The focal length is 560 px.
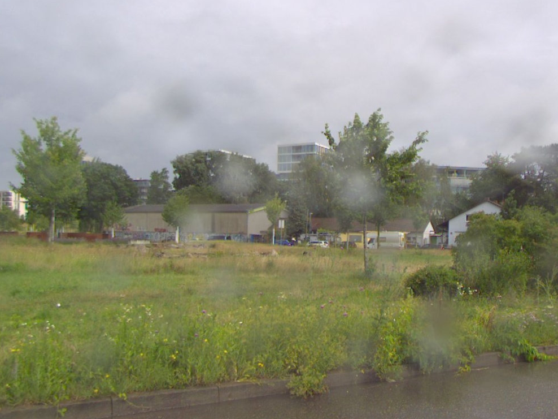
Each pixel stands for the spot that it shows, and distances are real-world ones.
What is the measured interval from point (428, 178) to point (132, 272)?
9522mm

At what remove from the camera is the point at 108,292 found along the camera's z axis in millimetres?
12085

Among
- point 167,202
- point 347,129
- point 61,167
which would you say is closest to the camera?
point 347,129

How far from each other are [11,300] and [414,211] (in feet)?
146

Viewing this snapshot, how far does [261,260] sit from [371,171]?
6.55 m

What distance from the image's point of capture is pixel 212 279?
1531 cm

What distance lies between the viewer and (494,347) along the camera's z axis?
24.6 feet

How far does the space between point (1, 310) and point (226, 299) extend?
392cm

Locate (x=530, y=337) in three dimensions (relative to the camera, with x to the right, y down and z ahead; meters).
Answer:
(3.70, 1.81, 7.91)

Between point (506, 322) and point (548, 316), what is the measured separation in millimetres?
973

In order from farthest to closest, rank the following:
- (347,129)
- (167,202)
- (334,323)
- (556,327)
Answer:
(167,202) > (347,129) > (556,327) > (334,323)

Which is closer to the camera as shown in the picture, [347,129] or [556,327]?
[556,327]

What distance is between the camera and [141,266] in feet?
61.4

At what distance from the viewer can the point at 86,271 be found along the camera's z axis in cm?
1718

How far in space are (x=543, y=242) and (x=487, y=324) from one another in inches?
326

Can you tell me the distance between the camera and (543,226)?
49.1 feet

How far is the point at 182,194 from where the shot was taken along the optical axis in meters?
72.2

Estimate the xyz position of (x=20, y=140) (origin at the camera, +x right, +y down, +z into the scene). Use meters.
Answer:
(-13.55, -3.45, 30.09)

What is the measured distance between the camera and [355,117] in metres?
18.2

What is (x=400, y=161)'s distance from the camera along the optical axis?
17.9 metres

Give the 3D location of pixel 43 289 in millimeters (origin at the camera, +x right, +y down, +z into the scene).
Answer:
(-4914, 1602, 11787)

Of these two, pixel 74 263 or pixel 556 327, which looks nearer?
pixel 556 327

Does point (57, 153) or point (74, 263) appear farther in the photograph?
point (57, 153)
